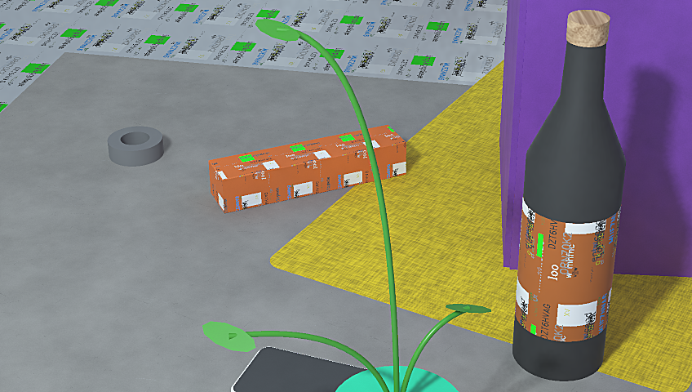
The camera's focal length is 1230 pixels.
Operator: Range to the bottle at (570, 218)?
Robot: 0.93m
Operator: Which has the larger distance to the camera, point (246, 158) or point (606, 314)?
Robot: Point (246, 158)
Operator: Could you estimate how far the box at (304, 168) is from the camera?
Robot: 1.26m
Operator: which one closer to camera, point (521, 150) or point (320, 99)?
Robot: Point (521, 150)
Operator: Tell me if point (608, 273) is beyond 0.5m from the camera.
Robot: Yes
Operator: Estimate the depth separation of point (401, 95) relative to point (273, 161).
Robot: 0.23m
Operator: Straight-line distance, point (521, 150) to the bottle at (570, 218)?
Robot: 0.17m
